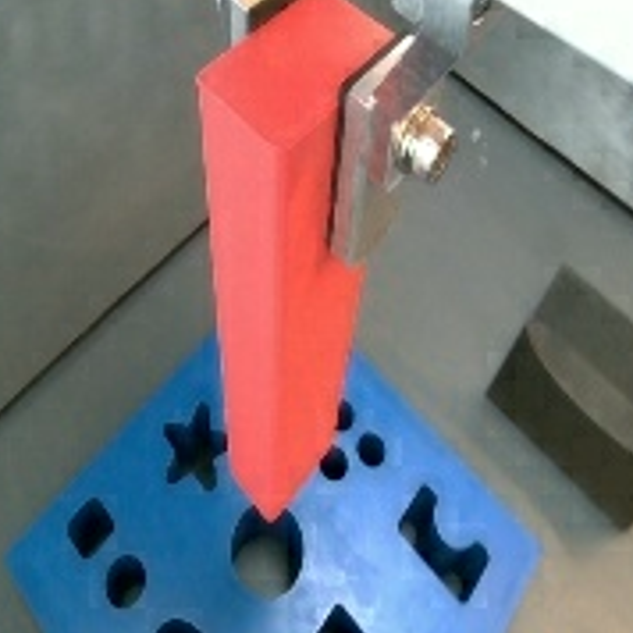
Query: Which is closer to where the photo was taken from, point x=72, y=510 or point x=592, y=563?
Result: point x=72, y=510
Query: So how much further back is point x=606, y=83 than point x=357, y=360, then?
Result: about 161 millimetres
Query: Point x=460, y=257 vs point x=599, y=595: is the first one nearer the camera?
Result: no
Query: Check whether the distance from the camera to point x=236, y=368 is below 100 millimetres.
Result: no
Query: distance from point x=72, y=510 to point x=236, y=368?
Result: about 206 millimetres
